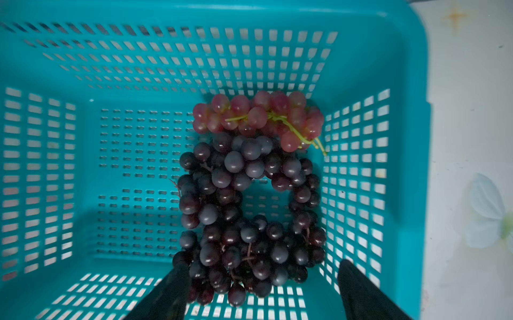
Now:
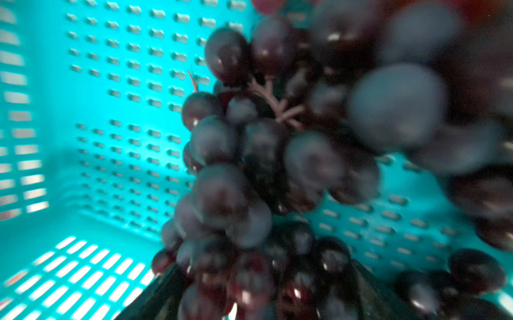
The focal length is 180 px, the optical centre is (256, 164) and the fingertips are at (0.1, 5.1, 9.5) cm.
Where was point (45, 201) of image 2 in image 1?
[71, 251]
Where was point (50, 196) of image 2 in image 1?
[75, 247]
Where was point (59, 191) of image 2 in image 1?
[81, 242]
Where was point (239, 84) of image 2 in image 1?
[196, 167]
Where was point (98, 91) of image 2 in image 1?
[116, 175]
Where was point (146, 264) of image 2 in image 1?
[145, 276]
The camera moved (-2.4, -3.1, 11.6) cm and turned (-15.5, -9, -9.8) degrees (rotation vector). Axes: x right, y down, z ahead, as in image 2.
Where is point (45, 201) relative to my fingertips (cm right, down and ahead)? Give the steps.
Same point in image 1: (71, 251)
Lens distortion: small
With the camera's turn undone = (71, 251) rotated by (15.5, 9, 9.8) degrees = (124, 166)
Disparity in x = 124 − 45 = 79 px
Pixels from centre = 124 − 256 = -132 px
Depth = (focal length × move right − pixels from centre × move ahead) / disparity = (180 × (-2.4) − (-132) × 11.6) / 79 = (-432 − (-1531.2)) / 79 = 1099.2 / 79 = 13.9 cm
Right of the camera ≈ -16.4 cm
Down from the camera ≈ 2.7 cm
Offset = (right, down, depth) − fingertips = (-16.4, 2.7, 13.9) − (0.1, 5.1, 9.5) = (-16.5, -2.4, 4.4) cm
Would the fingertips close on that exact spot? no
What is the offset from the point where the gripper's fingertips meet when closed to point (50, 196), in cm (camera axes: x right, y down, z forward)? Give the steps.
Same point in image 1: (75, 247)
Lens distortion: small
With the camera's turn undone = (75, 247) rotated by (15.5, 9, 9.8) degrees = (127, 164)
Disparity in x = 127 − 50 = 77 px
Pixels from centre = 127 − 256 = -129 px
Depth = (focal length × move right − pixels from centre × move ahead) / disparity = (180 × (-2.4) − (-129) × 11.6) / 77 = (-432 − (-1496.4)) / 77 = 1064.4 / 77 = 13.8 cm
Right of the camera ≈ -15.9 cm
Down from the camera ≈ 2.3 cm
Offset = (right, down, depth) − fingertips = (-15.9, 2.3, 13.8) − (0.1, 5.1, 9.5) = (-16.0, -2.8, 4.3) cm
Would the fingertips close on that exact spot? no
